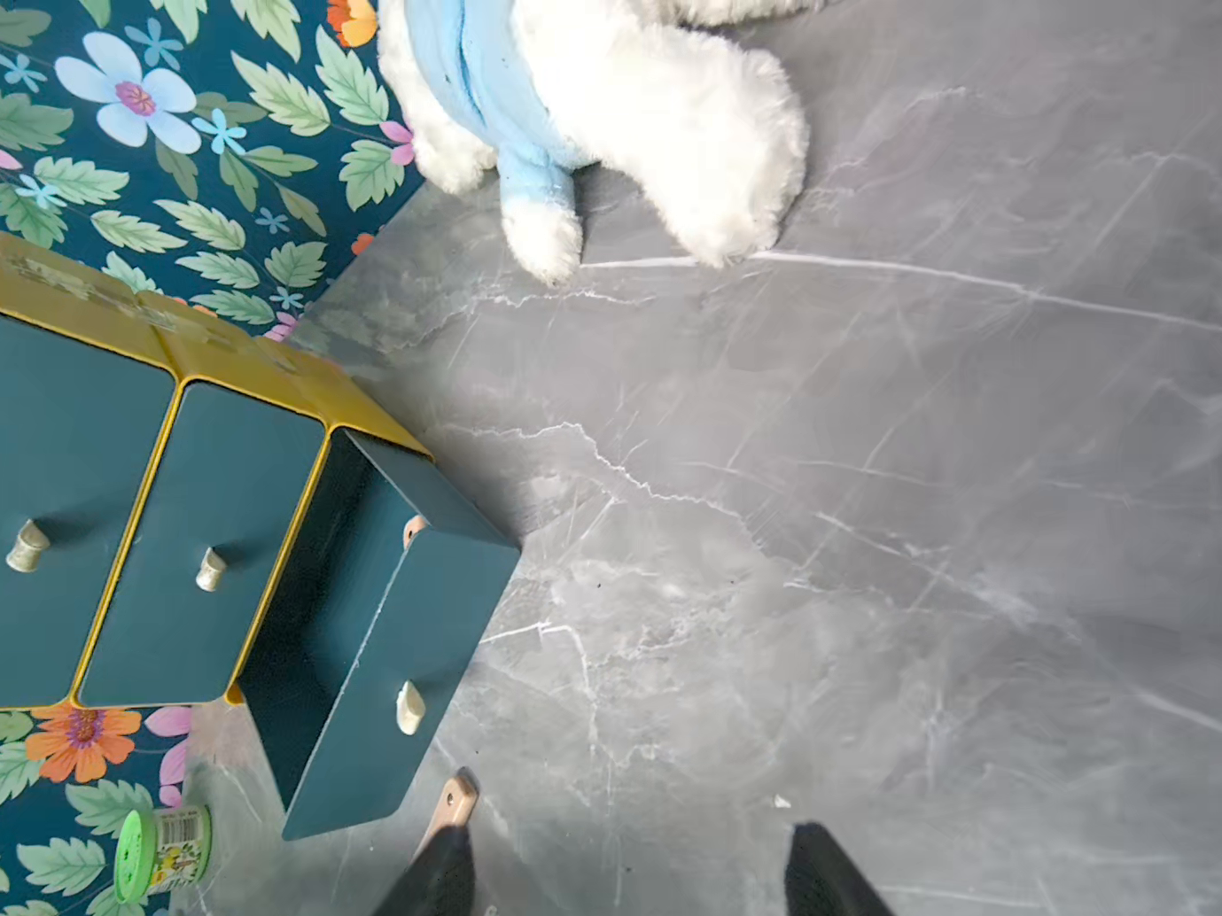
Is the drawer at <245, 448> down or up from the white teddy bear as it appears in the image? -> Down.
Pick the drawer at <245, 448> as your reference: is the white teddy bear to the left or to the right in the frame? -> Right.
